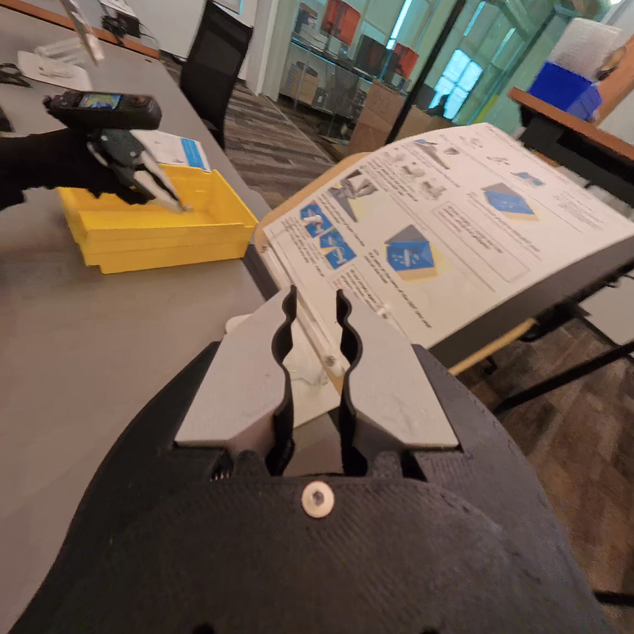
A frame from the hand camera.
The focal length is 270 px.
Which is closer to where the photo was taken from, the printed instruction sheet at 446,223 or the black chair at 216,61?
printed instruction sheet
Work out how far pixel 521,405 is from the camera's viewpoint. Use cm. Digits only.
180.1
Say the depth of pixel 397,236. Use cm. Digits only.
34.1
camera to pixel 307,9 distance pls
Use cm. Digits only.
386.9
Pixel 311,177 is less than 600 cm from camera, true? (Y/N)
Y.
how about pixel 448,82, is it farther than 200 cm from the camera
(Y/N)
Y.
